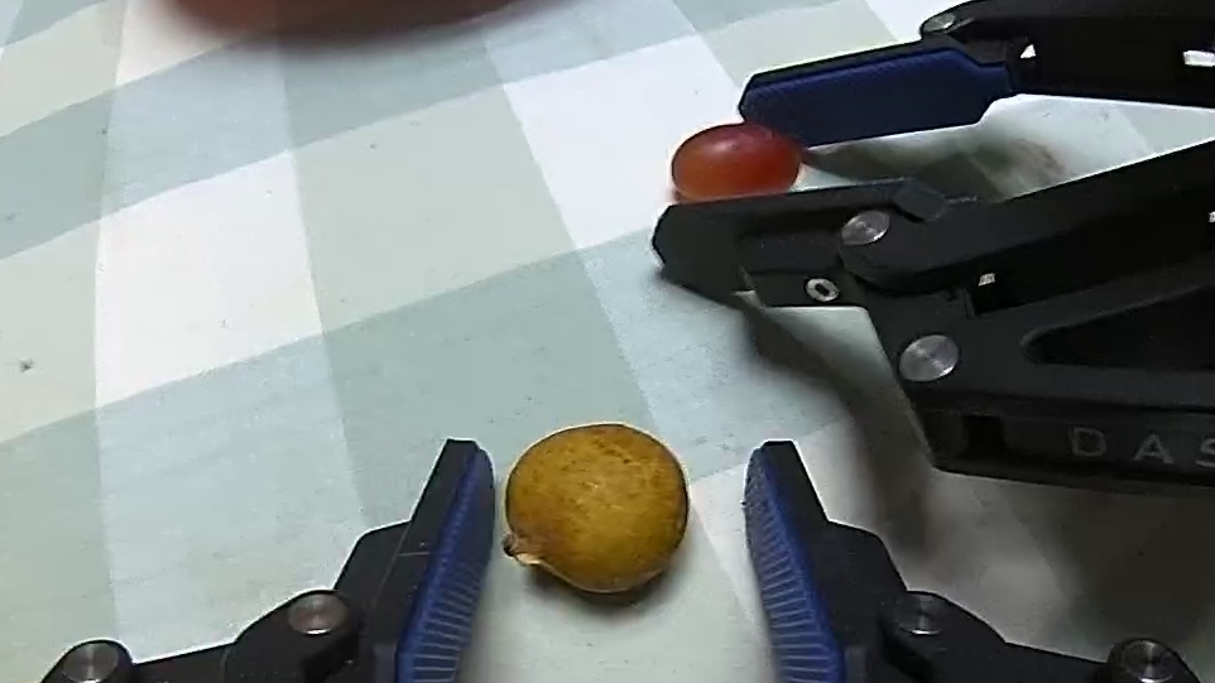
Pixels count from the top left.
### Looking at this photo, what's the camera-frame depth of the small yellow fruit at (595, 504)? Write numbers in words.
Eleven centimetres.

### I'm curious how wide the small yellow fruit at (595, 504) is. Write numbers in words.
Three centimetres.

